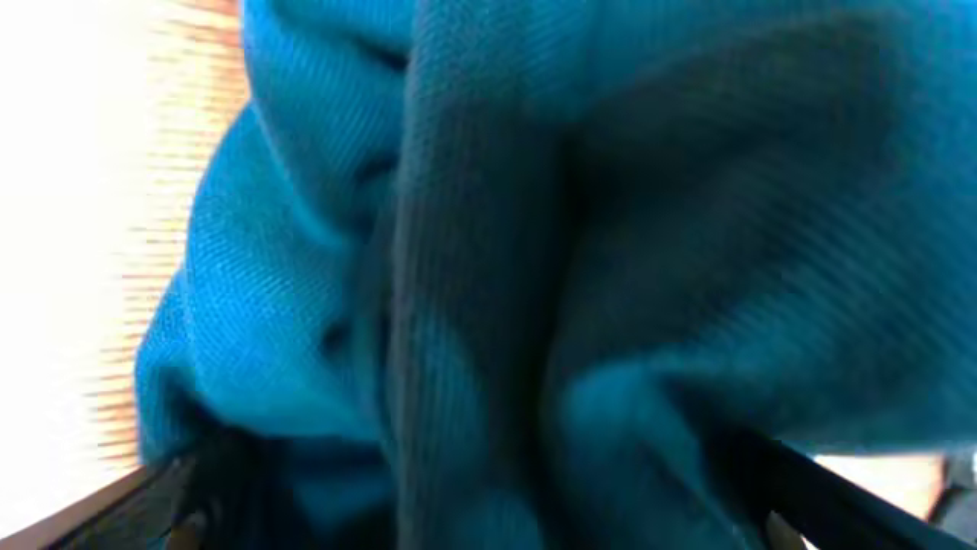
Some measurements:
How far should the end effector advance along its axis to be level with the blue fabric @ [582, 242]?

Something like 1.6 centimetres.

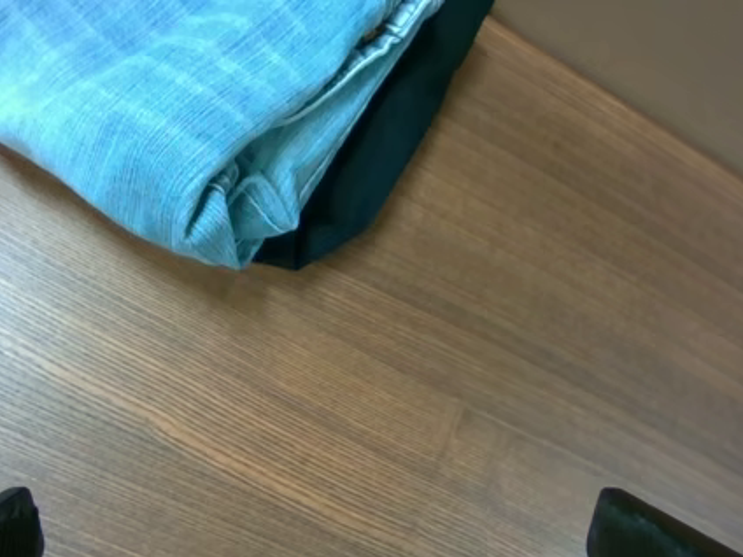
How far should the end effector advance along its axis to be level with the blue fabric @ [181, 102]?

Something like 19.3 centimetres.

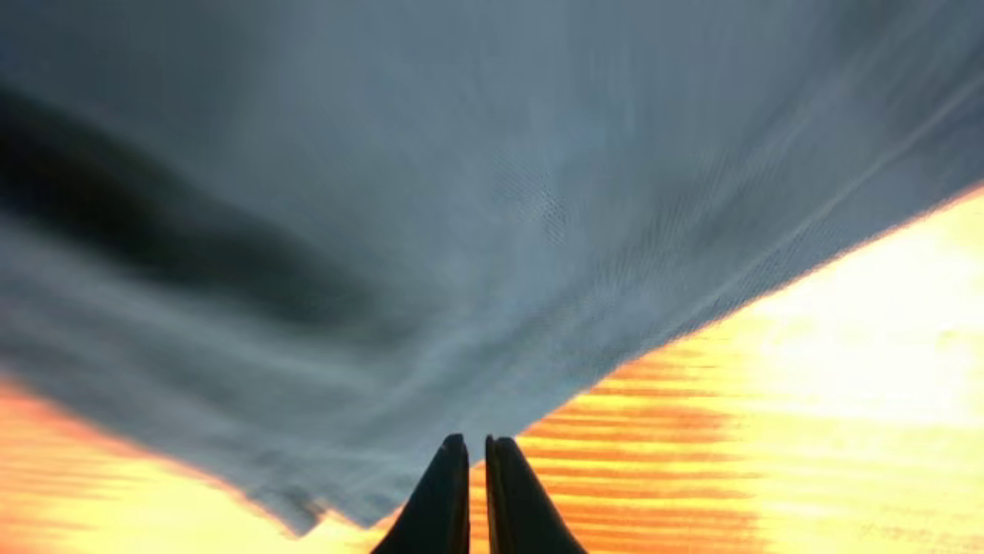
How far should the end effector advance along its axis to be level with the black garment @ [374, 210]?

Something like 5.0 centimetres.

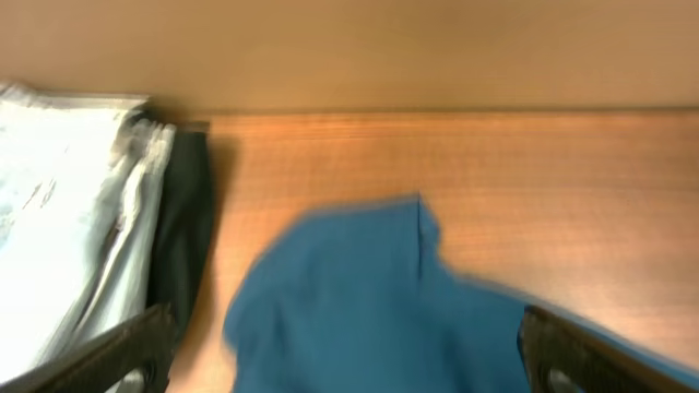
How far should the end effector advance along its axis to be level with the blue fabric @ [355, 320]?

Something like 17.9 centimetres.

